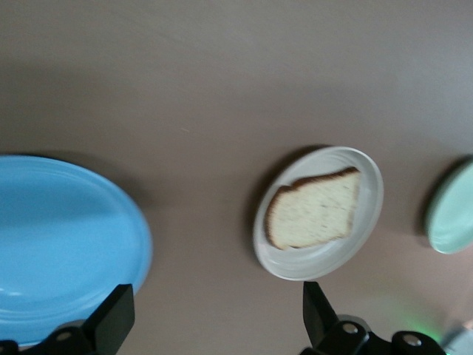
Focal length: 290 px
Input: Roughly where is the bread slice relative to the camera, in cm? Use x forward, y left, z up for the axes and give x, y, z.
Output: (37.5, -9.5, -4.2)
